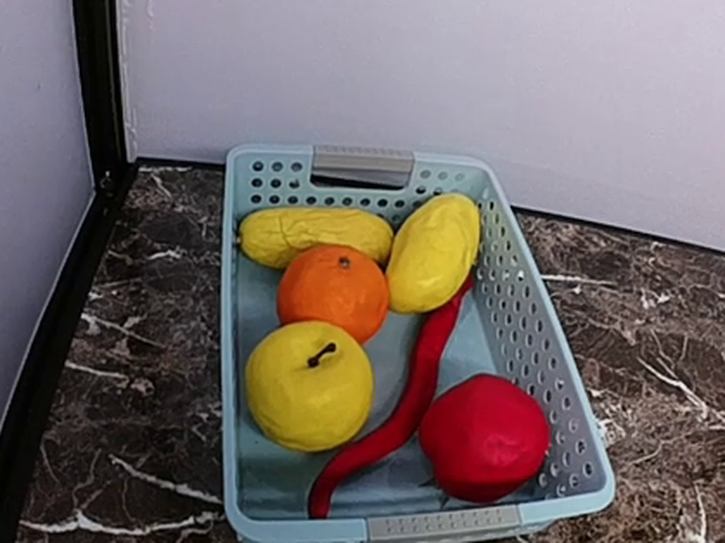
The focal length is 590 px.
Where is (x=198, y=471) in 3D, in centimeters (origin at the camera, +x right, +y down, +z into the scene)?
(-10.1, 12.2, 34.1)

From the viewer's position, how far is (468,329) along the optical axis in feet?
1.490

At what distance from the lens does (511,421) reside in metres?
0.324

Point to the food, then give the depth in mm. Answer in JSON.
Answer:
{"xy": [334, 289], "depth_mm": 374}

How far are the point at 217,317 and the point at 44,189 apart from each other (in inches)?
6.93

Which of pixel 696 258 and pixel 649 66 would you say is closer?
pixel 649 66

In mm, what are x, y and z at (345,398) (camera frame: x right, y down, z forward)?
(-10, 70, 324)

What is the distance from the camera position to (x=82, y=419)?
347 mm

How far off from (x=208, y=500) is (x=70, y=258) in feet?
0.836

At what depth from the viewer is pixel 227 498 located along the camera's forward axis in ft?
0.826

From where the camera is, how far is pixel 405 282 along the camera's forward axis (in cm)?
41.1

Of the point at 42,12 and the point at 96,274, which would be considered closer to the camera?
the point at 42,12

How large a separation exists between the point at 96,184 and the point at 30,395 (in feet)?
0.775

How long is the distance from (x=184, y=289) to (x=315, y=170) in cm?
13.8

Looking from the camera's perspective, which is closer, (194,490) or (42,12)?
(194,490)

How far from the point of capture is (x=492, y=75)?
50.9cm

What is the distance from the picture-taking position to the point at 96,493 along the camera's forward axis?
1.036ft

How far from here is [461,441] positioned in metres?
0.320
